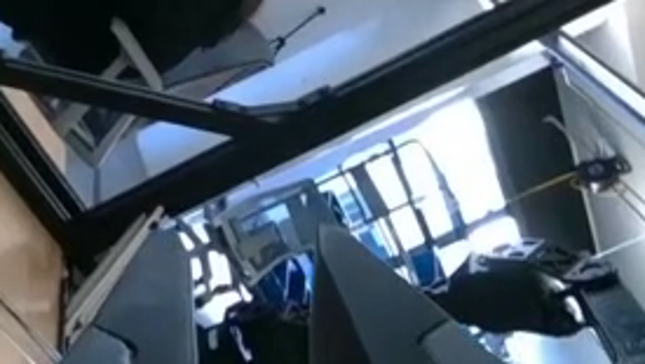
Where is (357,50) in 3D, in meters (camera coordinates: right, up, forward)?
(0.202, 0.842, 4.957)

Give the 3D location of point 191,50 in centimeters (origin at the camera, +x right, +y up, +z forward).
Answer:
(-40.3, 40.1, 227.8)

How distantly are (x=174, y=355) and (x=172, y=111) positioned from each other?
61.1 cm

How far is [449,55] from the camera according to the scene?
70.2cm

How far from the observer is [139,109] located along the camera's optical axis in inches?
25.79

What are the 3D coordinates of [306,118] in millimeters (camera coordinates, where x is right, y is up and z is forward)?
(-18, 58, 703)

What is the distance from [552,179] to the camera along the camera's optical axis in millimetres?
5268

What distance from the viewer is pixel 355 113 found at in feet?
2.328

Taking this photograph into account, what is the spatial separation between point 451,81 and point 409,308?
0.644 m

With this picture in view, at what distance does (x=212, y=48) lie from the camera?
7.895ft

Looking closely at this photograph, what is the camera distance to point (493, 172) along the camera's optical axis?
518.3 centimetres

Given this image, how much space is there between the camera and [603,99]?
372.5cm

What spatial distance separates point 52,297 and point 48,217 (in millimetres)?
87

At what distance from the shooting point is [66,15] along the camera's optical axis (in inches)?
83.48

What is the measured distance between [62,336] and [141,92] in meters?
0.222

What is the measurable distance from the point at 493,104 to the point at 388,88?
4.473 meters

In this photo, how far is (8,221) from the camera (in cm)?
62.1

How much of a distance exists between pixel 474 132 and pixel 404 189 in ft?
1.847
